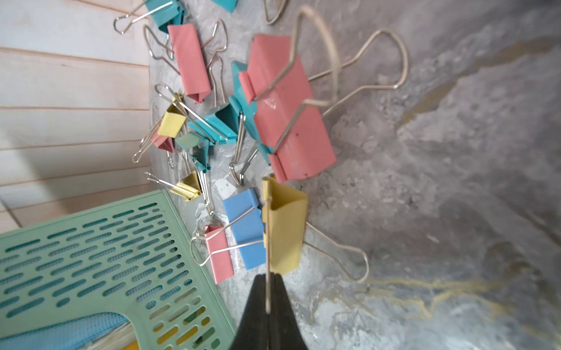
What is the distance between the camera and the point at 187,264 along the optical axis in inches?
10.44

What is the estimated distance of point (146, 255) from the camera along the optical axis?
0.844 feet

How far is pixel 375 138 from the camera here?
0.080 meters

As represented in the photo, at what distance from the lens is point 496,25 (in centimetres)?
5.3

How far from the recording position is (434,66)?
6.3 cm

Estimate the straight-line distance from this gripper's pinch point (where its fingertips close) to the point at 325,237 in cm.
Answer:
3.8

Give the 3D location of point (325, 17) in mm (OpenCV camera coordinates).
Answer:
(24, -63, 85)

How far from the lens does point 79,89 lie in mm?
289

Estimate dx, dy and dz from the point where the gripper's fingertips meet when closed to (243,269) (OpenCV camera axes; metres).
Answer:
(-0.026, 0.037, 0.094)

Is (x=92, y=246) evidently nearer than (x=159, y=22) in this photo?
No

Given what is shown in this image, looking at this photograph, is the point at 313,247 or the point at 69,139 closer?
the point at 313,247

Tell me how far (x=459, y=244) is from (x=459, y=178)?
0.022m

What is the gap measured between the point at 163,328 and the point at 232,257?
10.6 centimetres

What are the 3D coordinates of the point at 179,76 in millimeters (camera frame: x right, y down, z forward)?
(-95, -95, 208)

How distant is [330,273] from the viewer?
11.3cm

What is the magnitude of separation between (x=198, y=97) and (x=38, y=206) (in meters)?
0.466

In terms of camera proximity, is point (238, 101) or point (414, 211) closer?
point (414, 211)

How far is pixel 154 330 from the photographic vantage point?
0.210 metres

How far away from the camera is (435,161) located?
68mm

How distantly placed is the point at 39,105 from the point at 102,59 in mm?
107

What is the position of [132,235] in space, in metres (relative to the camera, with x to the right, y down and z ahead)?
(-0.188, 0.081, 0.269)

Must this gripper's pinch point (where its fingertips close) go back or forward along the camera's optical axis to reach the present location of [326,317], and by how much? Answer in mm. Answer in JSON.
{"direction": "forward", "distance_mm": 27}

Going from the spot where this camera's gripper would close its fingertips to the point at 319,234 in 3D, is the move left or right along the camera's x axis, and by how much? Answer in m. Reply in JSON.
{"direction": "right", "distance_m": 0.028}

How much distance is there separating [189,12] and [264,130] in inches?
5.83

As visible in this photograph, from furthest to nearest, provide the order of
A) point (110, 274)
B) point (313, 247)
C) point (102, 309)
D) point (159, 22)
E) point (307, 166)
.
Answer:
point (110, 274), point (102, 309), point (159, 22), point (313, 247), point (307, 166)

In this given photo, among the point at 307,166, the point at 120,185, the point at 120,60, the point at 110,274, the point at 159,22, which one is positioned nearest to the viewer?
the point at 307,166
